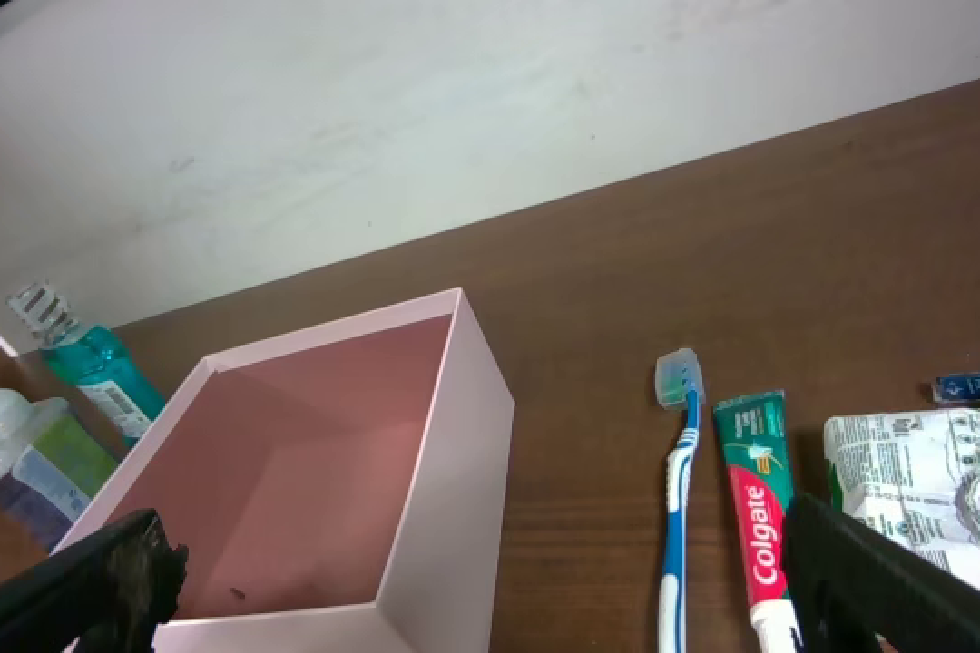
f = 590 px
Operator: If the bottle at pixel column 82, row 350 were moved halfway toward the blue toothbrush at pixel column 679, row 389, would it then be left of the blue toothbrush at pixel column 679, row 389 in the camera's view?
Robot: yes
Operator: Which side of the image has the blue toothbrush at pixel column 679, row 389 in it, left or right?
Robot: right
